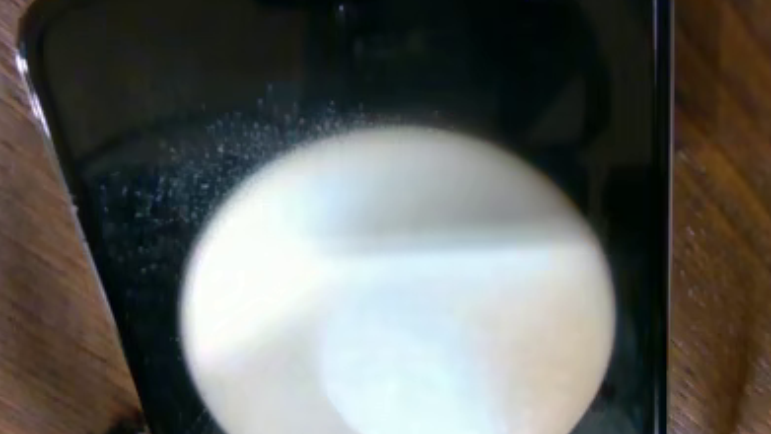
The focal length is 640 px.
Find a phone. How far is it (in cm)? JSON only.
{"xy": [482, 30], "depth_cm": 7.3}
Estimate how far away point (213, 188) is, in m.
0.078
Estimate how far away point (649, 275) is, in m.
0.087
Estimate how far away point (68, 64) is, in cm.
7.3
